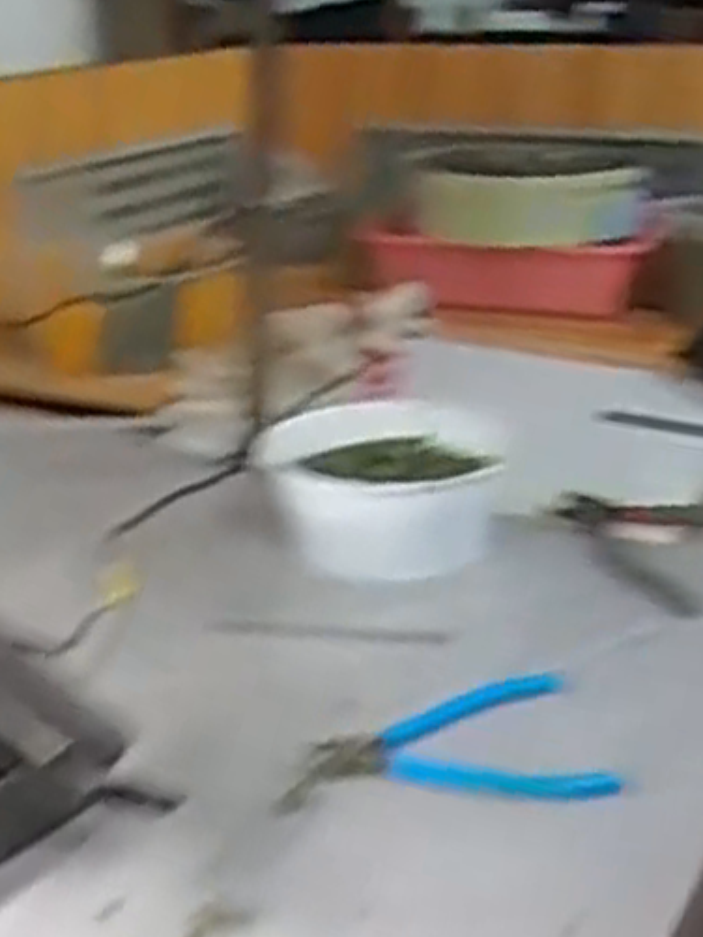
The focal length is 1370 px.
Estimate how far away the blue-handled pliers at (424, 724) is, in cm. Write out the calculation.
Edges: (285, 792), (625, 783)
Physical size across the view ≈ 16.7 cm
Apparent size = √((625 − 285)² + (792 − 783)²) = 340 px
Depth = focal length × physical size ÷ apparent size = 1370 × 16.7 ÷ 340 = 67.3 cm
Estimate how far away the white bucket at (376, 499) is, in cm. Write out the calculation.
Edges: (255, 467), (504, 467)
Physical size across the view ≈ 16.7 cm
Apparent size = 504 − 255 = 249 px
Depth = focal length × physical size ÷ apparent size = 1370 × 16.7 ÷ 249 = 91.9 cm
